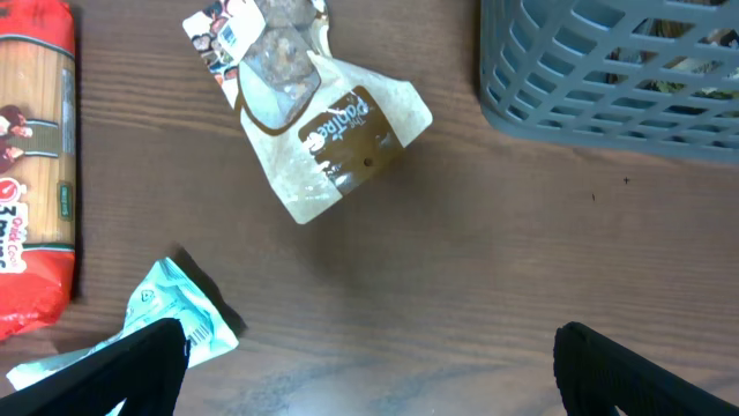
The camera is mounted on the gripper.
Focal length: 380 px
Which direction, right or left, would a robot push the brown-and-white snack packet at (335, 117) to get it to the red spaghetti packet at (37, 24)?
Left.
in the picture, is the red spaghetti packet at (37, 24) down or up relative to the brown-and-white snack packet at (335, 117)?
Up.
